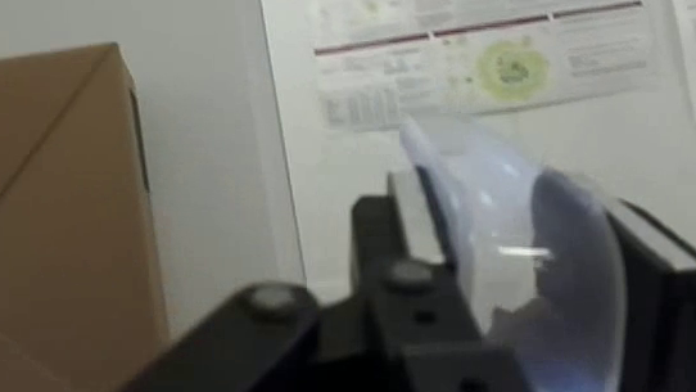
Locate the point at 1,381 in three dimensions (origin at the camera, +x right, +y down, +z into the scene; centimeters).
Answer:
(-40.4, 21.4, 110.4)

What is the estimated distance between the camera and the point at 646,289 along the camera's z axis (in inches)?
5.24

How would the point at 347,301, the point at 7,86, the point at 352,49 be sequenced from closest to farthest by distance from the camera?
the point at 347,301
the point at 7,86
the point at 352,49

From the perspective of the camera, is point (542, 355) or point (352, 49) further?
point (352, 49)

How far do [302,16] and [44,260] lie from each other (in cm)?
169.5

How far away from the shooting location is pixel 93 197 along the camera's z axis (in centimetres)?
112.3

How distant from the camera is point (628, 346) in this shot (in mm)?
140

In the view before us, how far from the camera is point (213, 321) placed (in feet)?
0.383

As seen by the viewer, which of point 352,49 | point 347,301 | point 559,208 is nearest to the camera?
point 347,301

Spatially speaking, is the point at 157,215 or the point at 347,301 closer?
the point at 347,301

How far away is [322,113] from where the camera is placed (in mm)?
2684

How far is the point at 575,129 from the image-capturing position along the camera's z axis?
2.720m

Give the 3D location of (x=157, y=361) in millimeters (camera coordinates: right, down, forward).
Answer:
(-22, 19, 110)

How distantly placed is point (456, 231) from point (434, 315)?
30mm

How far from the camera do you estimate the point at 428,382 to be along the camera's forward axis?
0.327 feet

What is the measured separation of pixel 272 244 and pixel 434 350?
113.7cm

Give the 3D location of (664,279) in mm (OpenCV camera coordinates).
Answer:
(43, 11, 130)

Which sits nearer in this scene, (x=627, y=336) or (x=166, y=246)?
(x=627, y=336)

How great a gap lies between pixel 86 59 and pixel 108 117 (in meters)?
0.077

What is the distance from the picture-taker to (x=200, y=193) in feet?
4.044

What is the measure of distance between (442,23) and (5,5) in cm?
166.9

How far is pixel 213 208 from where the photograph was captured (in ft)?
4.046
